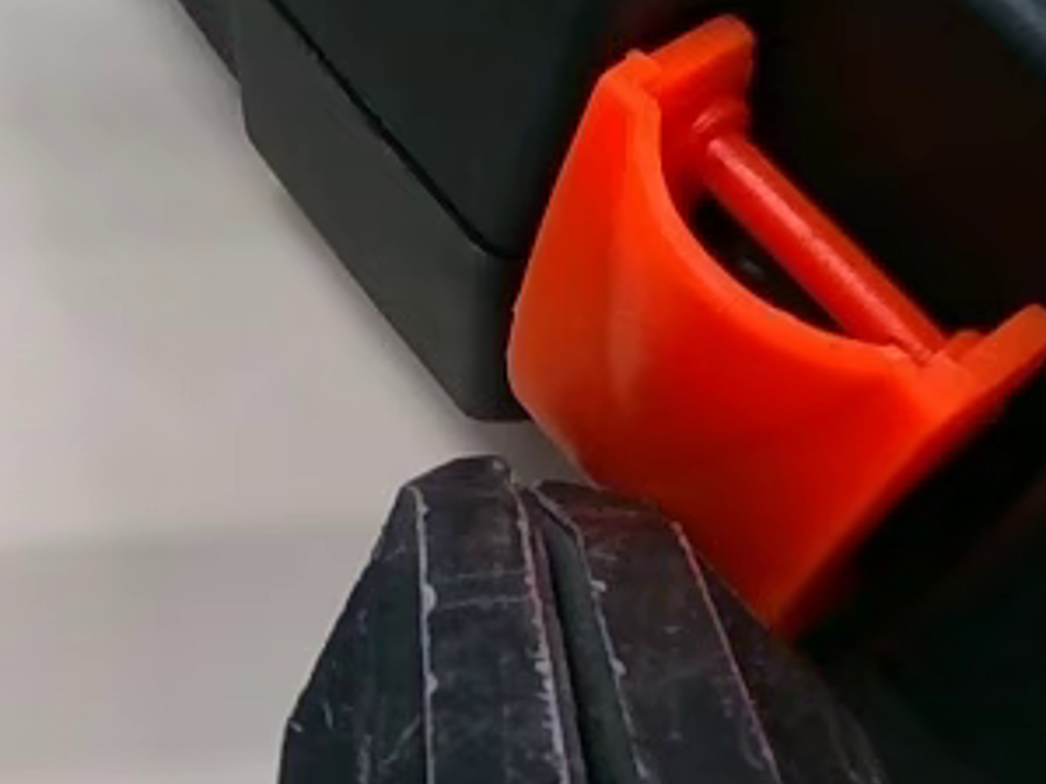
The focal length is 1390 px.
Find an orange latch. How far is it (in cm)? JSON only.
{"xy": [753, 393], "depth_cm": 7.9}
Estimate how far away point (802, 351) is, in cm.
7.6
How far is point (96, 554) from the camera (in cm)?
11.7
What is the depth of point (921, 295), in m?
0.08
